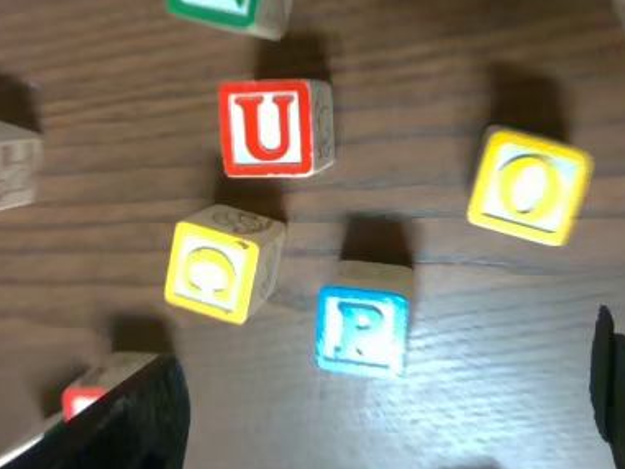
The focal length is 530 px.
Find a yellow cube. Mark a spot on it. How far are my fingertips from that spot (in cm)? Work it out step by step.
Where the fingertips would meet: at (379, 397), depth: about 9.5 cm
Yellow cube: at (533, 173), depth: about 15.7 cm
Ahead = object depth - fingertip depth = 15.7 - 9.5 = 6.2 cm
Right of the fingertips: about 4.6 cm
Down from the fingertips: about -4.3 cm
Distance = sqrt(ahead^2 + right^2 + down^2) = sqrt(6.2^2 + 4.6^2 + (-4.3)^2) = 8.8 cm
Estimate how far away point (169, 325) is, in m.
0.219
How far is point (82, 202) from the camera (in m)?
0.215
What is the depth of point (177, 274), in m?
0.181
